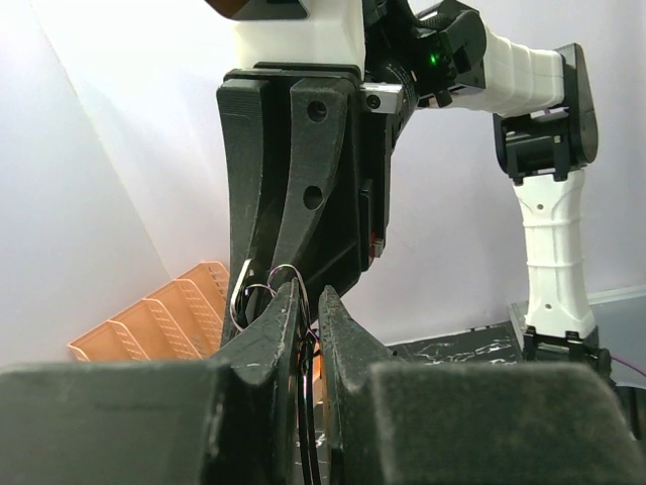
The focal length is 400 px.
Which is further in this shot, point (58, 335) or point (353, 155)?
point (58, 335)

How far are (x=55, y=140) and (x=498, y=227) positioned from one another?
89.5cm

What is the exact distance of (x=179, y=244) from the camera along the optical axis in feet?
3.082

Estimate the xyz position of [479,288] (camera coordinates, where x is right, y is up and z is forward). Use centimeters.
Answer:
(32.9, -8.6, 78.9)

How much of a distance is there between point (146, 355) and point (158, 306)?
9.9 cm

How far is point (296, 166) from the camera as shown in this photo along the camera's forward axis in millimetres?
155

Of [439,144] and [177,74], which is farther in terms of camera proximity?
[177,74]

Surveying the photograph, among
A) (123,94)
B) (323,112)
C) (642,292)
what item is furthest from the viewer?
(123,94)

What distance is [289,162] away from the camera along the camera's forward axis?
6.72 inches

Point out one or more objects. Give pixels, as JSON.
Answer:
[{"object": "thin silver keyring", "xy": [300, 281]}]

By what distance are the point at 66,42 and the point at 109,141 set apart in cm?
21.0

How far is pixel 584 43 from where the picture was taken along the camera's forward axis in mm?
591

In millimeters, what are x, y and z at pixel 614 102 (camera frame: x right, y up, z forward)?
(467, 223, 612)

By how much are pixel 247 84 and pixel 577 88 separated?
0.360 meters

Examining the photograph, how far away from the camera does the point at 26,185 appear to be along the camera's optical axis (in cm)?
73.2

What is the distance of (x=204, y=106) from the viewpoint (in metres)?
0.793

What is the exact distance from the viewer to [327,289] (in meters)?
0.135

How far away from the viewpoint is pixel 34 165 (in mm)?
752
